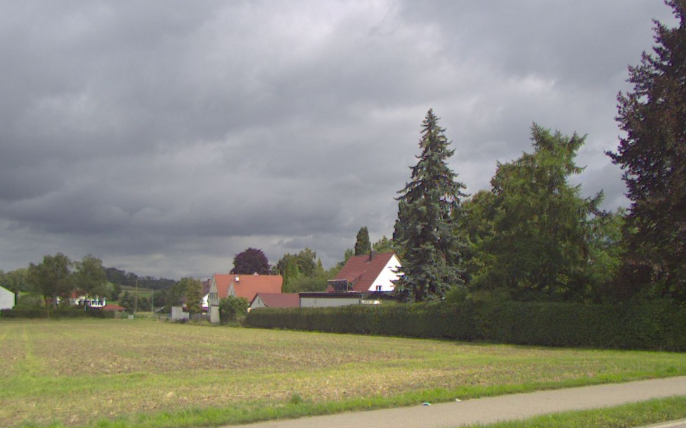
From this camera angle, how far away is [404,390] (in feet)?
43.0

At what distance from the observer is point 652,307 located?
33.9 m

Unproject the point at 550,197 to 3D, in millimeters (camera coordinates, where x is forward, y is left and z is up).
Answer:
(45684, -14616, 1002)

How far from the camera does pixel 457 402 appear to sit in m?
11.9

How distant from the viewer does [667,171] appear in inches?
1368

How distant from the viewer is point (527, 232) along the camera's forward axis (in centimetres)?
4831

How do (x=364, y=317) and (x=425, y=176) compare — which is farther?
(x=425, y=176)

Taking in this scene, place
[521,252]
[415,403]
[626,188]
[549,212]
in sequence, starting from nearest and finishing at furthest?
[415,403] → [626,188] → [521,252] → [549,212]

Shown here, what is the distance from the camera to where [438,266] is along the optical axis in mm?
65297

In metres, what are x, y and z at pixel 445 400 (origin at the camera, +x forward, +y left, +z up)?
(12.25, -2.05, -3.57)

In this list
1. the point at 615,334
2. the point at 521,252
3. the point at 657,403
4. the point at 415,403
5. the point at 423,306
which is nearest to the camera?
the point at 657,403

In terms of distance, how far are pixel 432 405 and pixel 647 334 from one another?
88.1 ft

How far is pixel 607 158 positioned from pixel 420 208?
26536mm

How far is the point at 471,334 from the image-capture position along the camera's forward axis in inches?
1816

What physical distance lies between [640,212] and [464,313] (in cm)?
1542

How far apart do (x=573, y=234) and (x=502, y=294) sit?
844 centimetres

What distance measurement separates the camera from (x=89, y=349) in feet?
5.93

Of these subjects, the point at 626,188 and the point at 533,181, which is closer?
the point at 626,188

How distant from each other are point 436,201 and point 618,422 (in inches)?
2385

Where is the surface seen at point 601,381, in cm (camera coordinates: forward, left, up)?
(1535, -628, -394)

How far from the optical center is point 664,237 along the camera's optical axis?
32672 millimetres

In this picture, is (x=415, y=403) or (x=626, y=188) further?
(x=626, y=188)

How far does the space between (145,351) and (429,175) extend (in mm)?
67443
